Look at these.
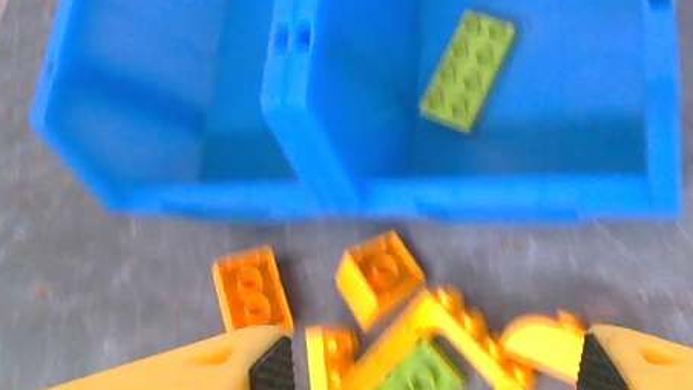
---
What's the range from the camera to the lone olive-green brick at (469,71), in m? 0.330
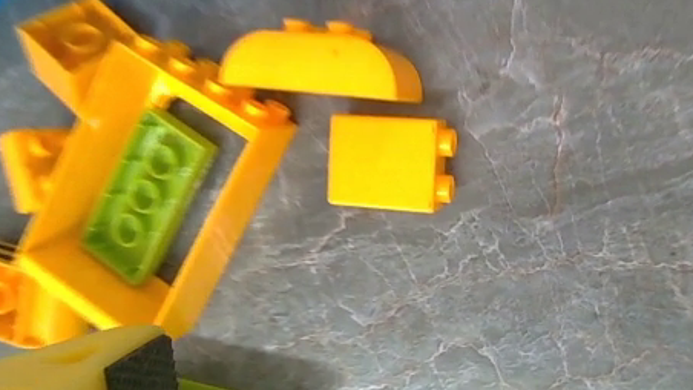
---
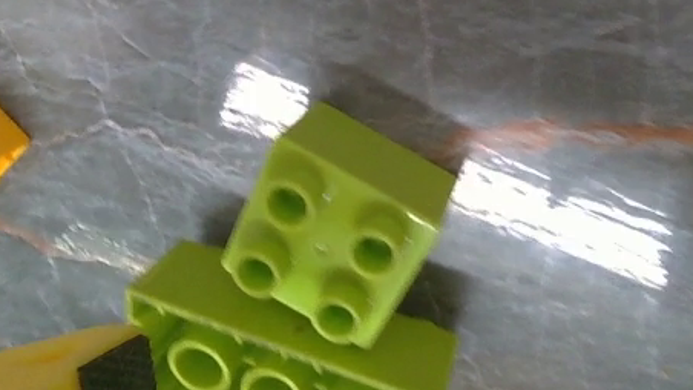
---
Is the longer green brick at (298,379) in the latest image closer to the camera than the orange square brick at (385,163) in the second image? Yes
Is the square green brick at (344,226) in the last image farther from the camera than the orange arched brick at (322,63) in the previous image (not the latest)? No
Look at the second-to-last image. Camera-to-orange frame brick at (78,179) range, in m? 0.228
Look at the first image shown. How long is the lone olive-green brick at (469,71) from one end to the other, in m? 0.067
